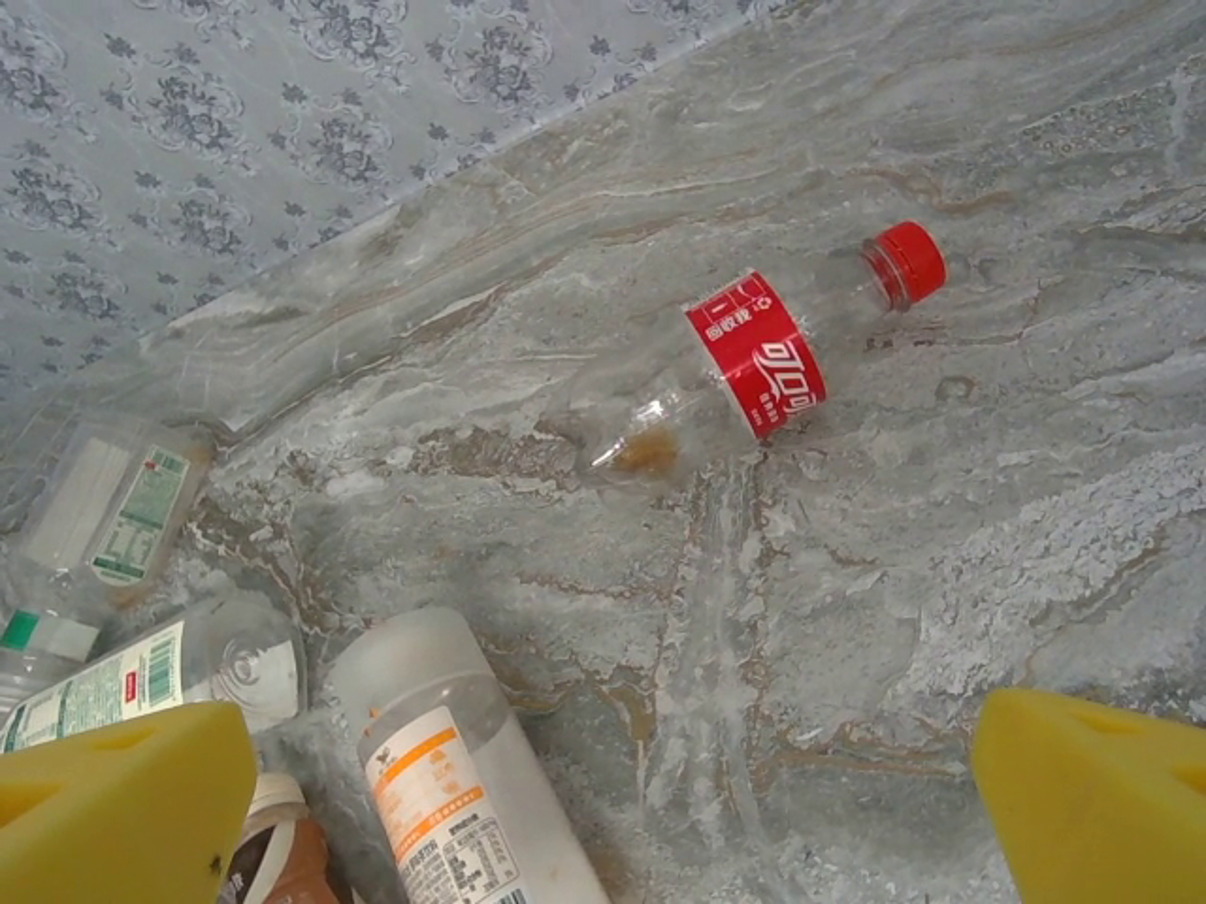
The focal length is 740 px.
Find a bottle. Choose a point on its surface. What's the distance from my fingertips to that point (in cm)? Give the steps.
Where the fingertips would meet: pixel (613, 731), depth ≈ 9.3 cm
Bottle: pixel (479, 833), depth ≈ 23.3 cm
Forward = object depth − fingertip depth = 23.3 − 9.3 = 14.0 cm
Right of the fingertips ≈ -4.1 cm
Down from the fingertips ≈ 8.6 cm
Straight-line distance = √(forward² + right² + down²) = √(14.0² + (-4.1)² + 8.6²) = 16.9 cm
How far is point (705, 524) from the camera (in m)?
0.307
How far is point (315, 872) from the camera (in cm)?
27.5
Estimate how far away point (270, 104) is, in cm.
43.6
